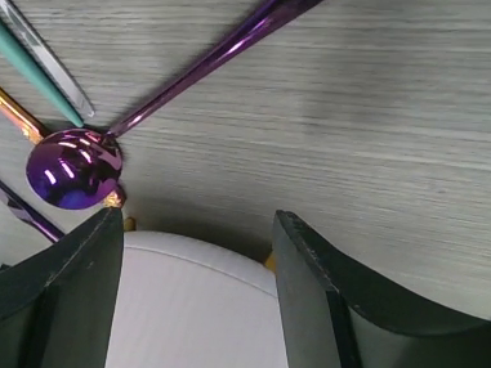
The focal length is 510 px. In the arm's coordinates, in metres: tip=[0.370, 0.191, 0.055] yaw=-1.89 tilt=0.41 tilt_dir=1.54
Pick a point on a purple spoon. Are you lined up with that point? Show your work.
Purple spoon: at (72, 167)
Going straight down, the gripper lands at: (240, 119)
Error right in the image ≈ -0.066 m
Error up in the image ≈ -0.046 m
Image right, in the arm's axes = (cos(yaw), sin(yaw)) = (cos(-1.89), sin(-1.89)) = (-0.314, -0.949)
Image up, in the arm's axes = (-sin(yaw), cos(yaw)) = (0.949, -0.314)
Move = error right * image right + error up * image up = -0.066 * (-0.314, -0.949) + (-0.046) * (0.949, -0.314) = (-0.023, 0.077) m
Goal = tip + move = (0.370, 0.191) + (-0.023, 0.077) = (0.347, 0.268) m
Distance to move = sqrt((-0.023)^2 + 0.077^2) = 0.080 m
Lined up (within 0.02 m)? 0.080 >= 0.02, so no
